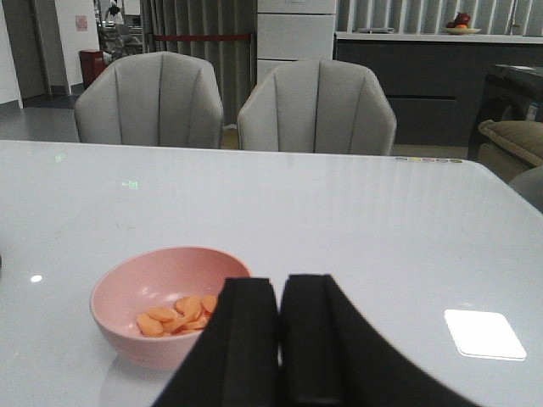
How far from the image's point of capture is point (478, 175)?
0.807m

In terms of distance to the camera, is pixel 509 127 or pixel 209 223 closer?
pixel 209 223

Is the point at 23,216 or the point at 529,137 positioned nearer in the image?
the point at 23,216

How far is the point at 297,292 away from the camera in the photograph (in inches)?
4.30

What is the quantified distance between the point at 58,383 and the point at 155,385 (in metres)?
0.077

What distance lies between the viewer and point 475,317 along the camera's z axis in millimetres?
422

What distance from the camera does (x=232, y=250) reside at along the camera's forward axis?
533 millimetres

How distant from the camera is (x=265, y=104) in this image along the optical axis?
130.6 centimetres

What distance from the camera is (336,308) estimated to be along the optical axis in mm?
99

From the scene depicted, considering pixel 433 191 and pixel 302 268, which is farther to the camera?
pixel 433 191

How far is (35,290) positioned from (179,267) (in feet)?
0.538

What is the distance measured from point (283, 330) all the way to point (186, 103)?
4.438 ft

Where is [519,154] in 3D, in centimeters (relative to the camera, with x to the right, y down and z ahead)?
(82.4, -12.9, 138.7)

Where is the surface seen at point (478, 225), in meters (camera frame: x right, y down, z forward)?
(0.304, 0.047, 0.613)

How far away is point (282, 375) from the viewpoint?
0.289 feet

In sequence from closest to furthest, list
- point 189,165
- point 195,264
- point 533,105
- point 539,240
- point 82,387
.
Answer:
point 82,387, point 195,264, point 539,240, point 189,165, point 533,105

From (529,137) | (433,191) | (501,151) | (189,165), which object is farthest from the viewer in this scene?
(501,151)

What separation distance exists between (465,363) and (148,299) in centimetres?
29.3

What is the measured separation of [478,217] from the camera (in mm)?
637

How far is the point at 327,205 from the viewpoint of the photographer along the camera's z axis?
2.182 feet

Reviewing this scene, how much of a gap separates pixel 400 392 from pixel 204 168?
2.516 ft

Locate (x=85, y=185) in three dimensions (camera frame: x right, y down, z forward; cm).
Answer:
(-31.7, -1.5, 72.5)

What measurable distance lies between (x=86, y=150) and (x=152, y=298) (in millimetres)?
608
